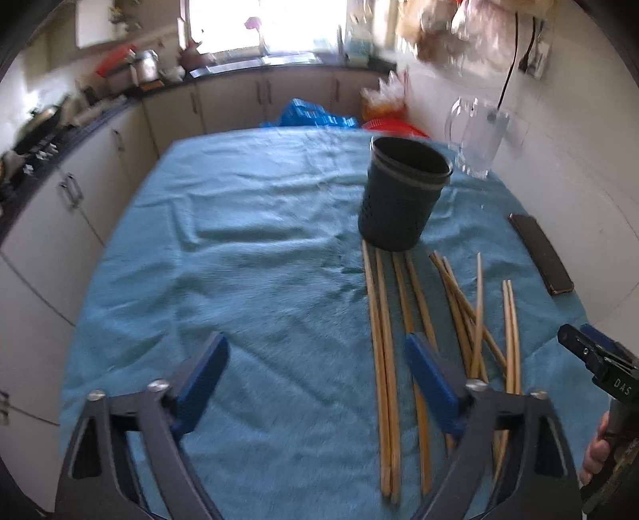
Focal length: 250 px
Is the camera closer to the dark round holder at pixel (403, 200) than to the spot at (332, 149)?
Yes
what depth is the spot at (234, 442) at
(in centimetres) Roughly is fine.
Estimated at 14 centimetres.
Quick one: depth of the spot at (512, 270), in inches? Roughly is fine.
Around 10 inches.
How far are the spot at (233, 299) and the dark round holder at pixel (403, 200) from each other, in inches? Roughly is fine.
That's roughly 7 inches.
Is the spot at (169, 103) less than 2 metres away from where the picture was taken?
Yes
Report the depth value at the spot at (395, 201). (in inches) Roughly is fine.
It's roughly 8 inches from the lens.
